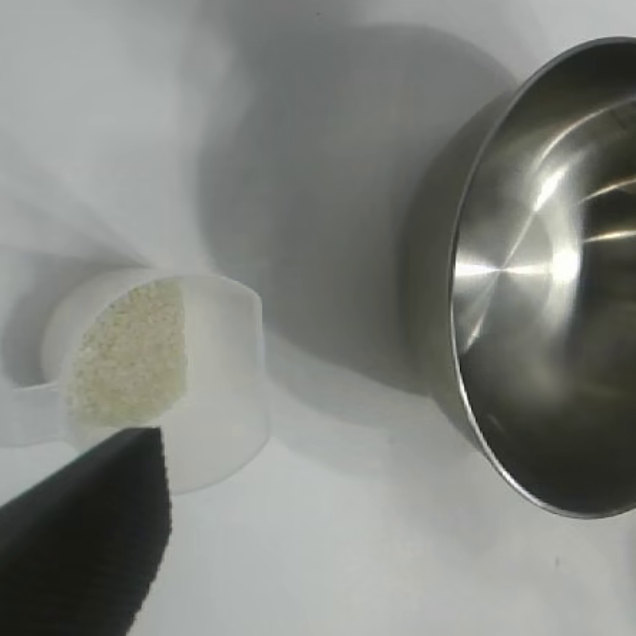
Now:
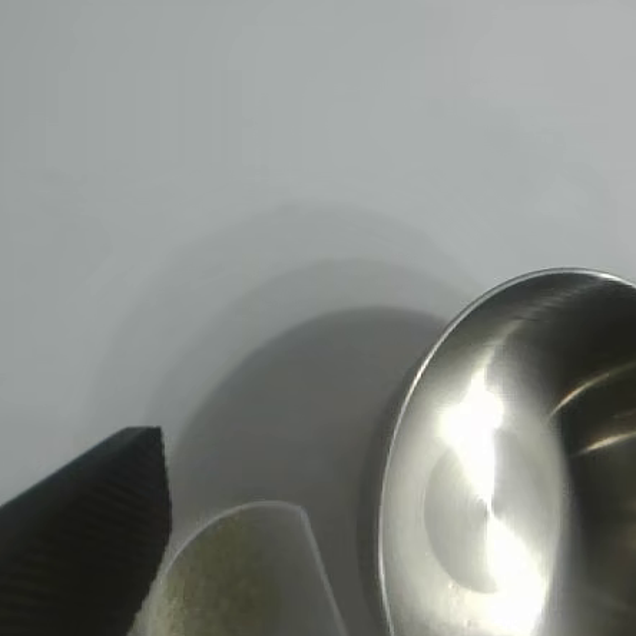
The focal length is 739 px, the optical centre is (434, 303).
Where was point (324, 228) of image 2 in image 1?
[345, 12]
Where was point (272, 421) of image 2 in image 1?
[236, 200]
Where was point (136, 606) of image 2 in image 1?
on the gripper
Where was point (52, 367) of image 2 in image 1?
[9, 56]
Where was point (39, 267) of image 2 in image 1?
out of view
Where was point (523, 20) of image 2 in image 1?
out of view
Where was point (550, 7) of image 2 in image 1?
out of view
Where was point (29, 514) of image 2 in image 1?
on the gripper
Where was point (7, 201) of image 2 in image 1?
out of view
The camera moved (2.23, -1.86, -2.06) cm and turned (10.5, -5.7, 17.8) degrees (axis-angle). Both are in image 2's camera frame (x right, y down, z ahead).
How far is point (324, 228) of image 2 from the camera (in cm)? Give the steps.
Match in image 1: (345, 12)
Lens distortion: small
Without the rotation = (345, 12) rotated by (-10.5, 5.7, -17.8) degrees = (361, 187)
Disparity in y = 187 − 228 = -41 px
Pixels from centre = 187 − 303 = -116 px
Depth = (focal length × move down − pixels from centre × move ahead) ÷ disparity = (739 × (-1.86) − (-116) × (-2.06)) ÷ (-41) = (-1374.54 − 238.96) ÷ (-41) = -1613.5 ÷ (-41) = 39.4 cm
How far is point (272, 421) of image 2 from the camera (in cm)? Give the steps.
Match in image 1: (236, 200)
Lens distortion: small
Without the rotation = (236, 200) rotated by (-10.5, 5.7, -17.8) degrees = (312, 387)
Disparity in x = 312 − 272 = 40 px
Pixels from centre = 312 − 434 = -122 px
Depth = (focal length × move right − pixels from centre × move ahead) ÷ disparity = (739 × 2.23 − (-122) × (-2.06)) ÷ 40 = (1647.97 − 251.32) ÷ 40 = 1396.65 ÷ 40 = 34.9 cm
